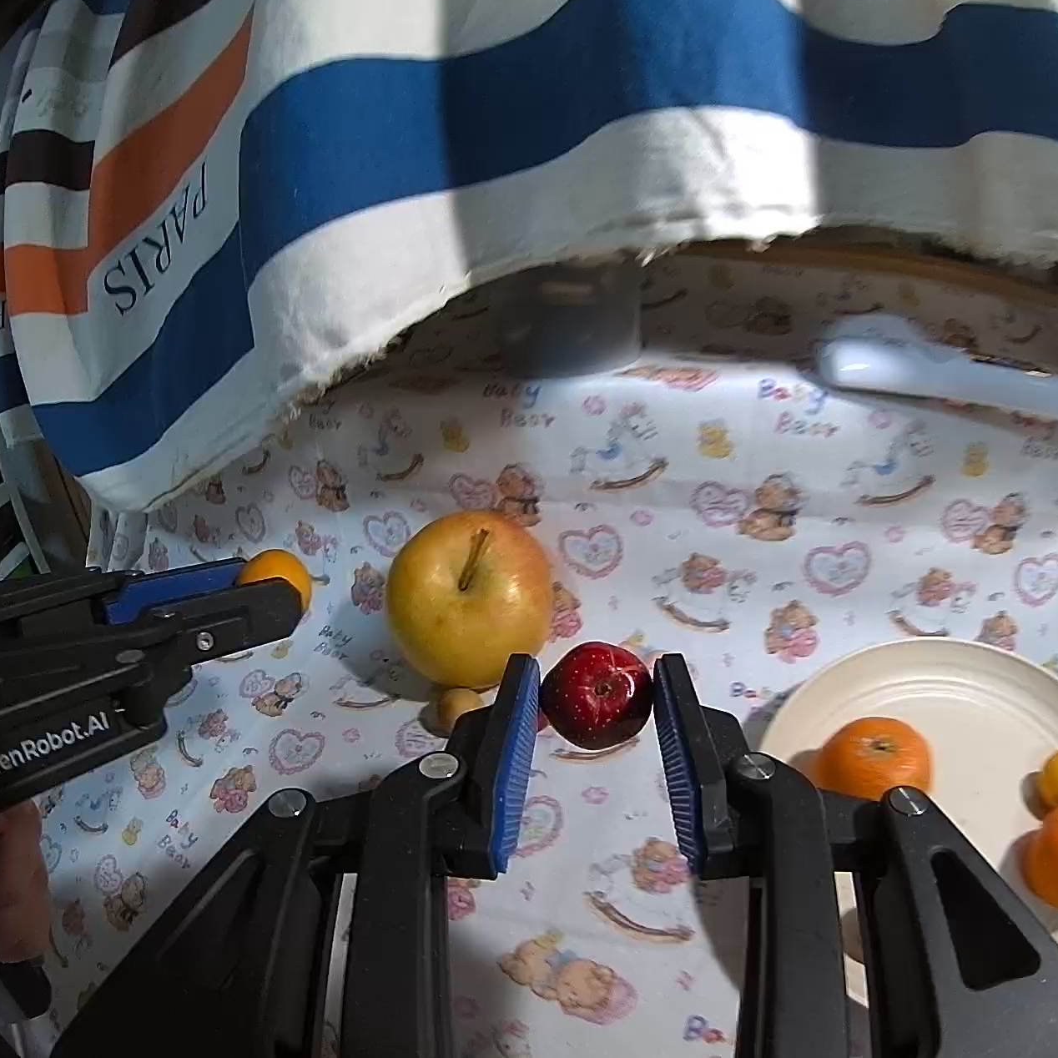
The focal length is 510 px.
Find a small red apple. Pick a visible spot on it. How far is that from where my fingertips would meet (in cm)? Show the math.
Where the fingertips would meet: pixel (600, 676), depth ≈ 12.9 cm
Small red apple: pixel (597, 696), depth ≈ 11.4 cm
Forward = object depth - fingertip depth = 11.4 - 12.9 = -1.5 cm
Right of the fingertips ≈ -0.1 cm
Down from the fingertips ≈ 0.1 cm
Distance = √(forward² + right² + down²) = √((-1.5)² + (-0.1)² + 0.1²) = 1.5 cm
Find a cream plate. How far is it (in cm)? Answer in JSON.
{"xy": [971, 691], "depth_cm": 20.1}
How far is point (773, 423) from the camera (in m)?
0.21
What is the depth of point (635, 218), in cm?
13.9
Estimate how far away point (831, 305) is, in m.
0.28
